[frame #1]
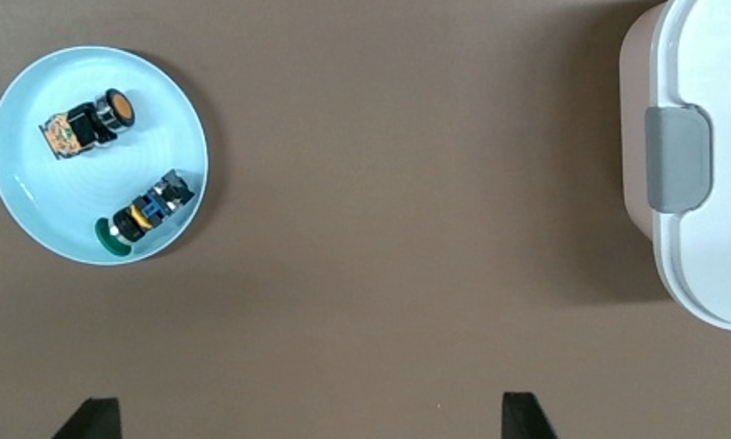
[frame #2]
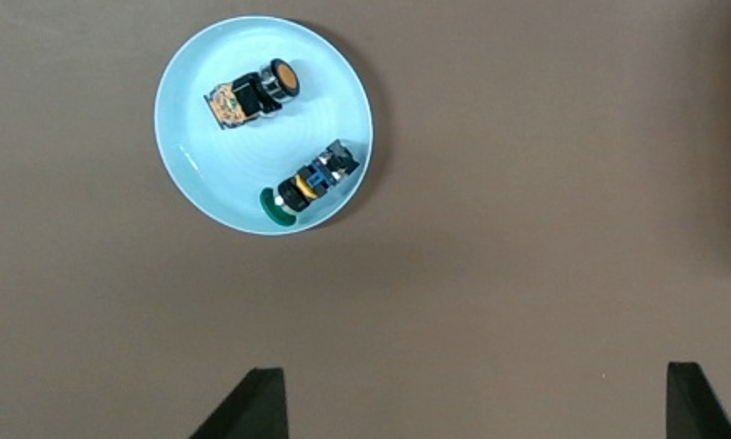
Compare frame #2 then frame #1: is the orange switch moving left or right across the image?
left
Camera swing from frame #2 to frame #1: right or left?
right
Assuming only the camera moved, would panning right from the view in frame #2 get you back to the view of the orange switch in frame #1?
yes
